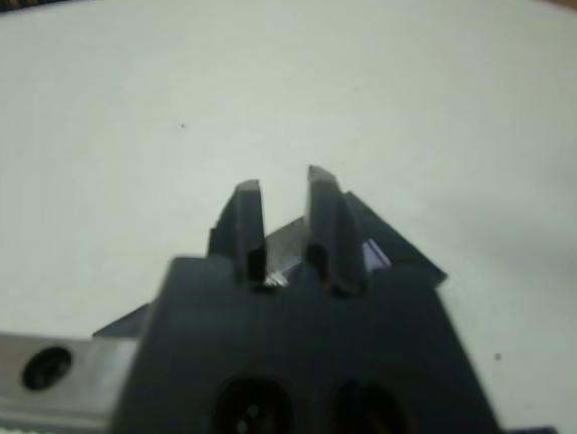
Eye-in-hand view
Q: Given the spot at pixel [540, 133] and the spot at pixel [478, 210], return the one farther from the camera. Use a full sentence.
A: Between the spot at pixel [540, 133] and the spot at pixel [478, 210], the object deeper in the scene is the spot at pixel [540, 133].
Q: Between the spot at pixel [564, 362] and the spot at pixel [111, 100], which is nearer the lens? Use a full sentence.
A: Of the spot at pixel [111, 100] and the spot at pixel [564, 362], the camera is closer to the spot at pixel [564, 362].
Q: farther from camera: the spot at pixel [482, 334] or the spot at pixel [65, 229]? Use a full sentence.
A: Between the spot at pixel [482, 334] and the spot at pixel [65, 229], the more distant from the lens is the spot at pixel [65, 229].
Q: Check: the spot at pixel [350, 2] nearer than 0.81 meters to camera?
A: Yes.
